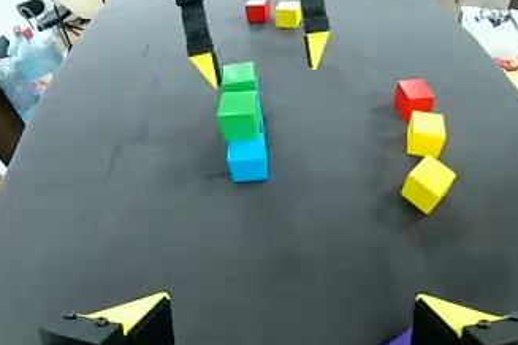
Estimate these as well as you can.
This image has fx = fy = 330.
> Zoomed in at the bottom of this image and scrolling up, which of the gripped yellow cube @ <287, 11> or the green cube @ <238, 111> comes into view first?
the green cube
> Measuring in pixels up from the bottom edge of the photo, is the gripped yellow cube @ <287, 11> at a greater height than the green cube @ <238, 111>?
yes
